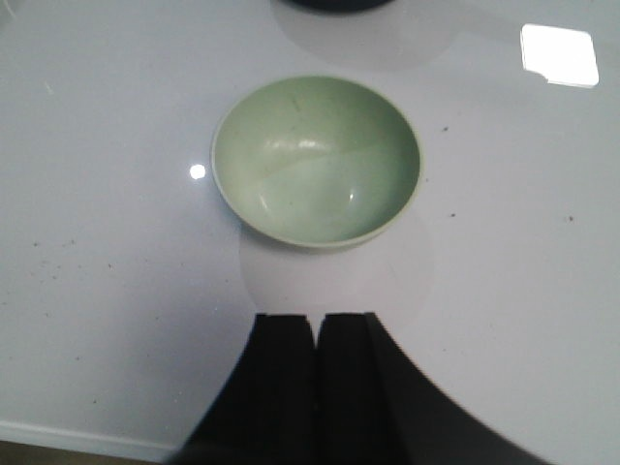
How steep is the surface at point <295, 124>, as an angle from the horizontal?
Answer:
73 degrees
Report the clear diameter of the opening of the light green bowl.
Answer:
13 centimetres
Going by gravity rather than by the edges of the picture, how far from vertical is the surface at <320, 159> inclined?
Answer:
89 degrees
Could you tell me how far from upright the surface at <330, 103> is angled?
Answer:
19 degrees
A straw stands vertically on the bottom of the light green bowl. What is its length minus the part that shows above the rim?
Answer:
5 centimetres
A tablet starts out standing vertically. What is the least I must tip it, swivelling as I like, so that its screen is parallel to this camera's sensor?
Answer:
64 degrees
